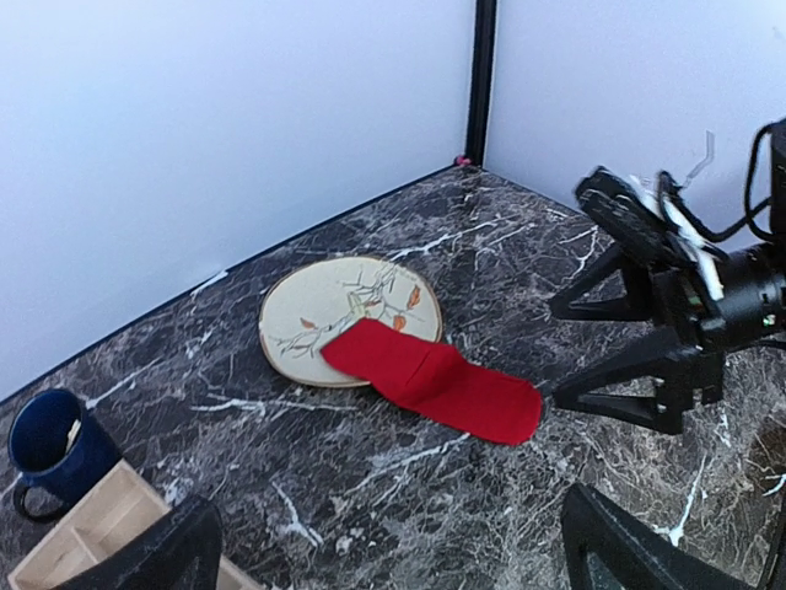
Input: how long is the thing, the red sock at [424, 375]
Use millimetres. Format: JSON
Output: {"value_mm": 217}
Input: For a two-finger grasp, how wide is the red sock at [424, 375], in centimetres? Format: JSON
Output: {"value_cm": 6.9}
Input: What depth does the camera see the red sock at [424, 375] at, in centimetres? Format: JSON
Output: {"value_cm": 38.6}
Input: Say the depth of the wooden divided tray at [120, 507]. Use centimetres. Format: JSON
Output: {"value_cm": 28.7}
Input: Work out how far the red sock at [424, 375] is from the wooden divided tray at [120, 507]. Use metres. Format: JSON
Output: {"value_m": 0.305}
